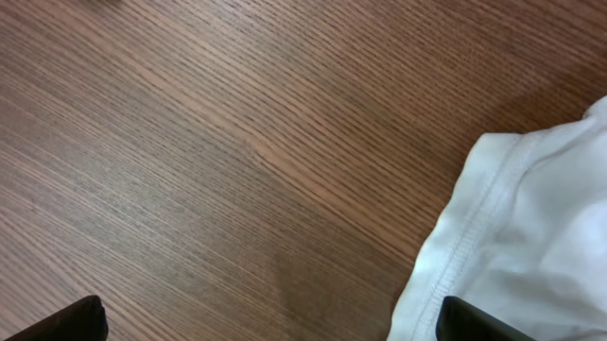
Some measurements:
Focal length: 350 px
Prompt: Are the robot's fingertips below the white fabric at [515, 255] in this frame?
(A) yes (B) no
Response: A

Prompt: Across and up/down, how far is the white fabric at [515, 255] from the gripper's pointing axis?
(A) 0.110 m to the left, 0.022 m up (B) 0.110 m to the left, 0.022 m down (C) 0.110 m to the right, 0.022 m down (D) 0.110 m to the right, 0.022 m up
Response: C

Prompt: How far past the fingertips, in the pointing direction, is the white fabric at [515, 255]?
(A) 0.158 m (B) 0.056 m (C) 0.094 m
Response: B

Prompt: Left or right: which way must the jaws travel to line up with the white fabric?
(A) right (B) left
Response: A

